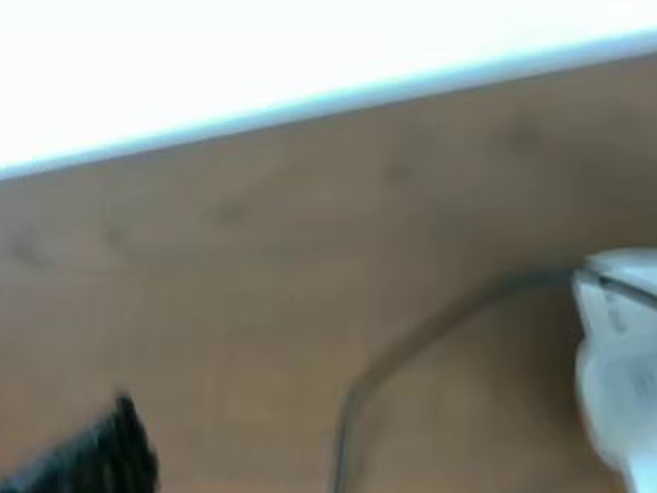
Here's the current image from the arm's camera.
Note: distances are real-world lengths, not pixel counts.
**What's the straight distance from point <187, 425> over to point <176, 256>?**
5.4 inches

**Point <187, 425>: more than 7 inches from the lens or not?**
yes

**Depth reading at point <480, 35>?**
16.1 inches

**what is distance between point <280, 370> and point <556, 167>**
9.1 inches

**Point <176, 256> or point <444, 238>: which one is nearer the camera?**
point <444, 238>

**How distant is point <480, 35> from point <92, 398>?**
15.3 inches

